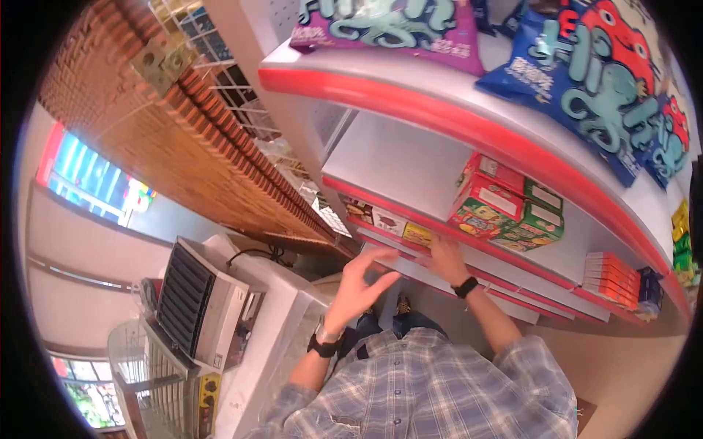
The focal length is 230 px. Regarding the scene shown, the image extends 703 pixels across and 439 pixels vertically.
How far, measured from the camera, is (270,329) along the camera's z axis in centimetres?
62.3

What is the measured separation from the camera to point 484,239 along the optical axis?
0.399 m

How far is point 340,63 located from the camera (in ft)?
0.617

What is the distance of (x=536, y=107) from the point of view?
0.148 meters

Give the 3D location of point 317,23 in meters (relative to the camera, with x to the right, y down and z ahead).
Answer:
(-0.043, -0.171, 0.147)

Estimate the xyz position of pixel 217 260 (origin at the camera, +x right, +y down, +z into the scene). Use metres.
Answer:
(-0.504, 0.162, 0.644)

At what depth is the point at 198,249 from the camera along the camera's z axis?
711 mm

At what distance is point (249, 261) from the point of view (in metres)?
0.681

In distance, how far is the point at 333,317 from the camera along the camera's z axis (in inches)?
13.74

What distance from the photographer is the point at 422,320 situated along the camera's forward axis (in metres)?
0.716

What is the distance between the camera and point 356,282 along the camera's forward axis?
1.134ft

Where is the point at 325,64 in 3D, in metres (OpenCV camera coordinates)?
(-0.040, -0.151, 0.191)
